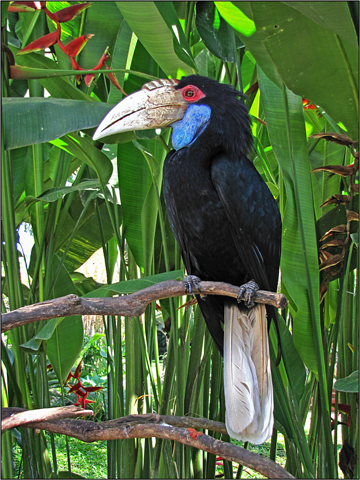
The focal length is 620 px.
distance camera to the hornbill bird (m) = 1.28
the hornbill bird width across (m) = 0.21
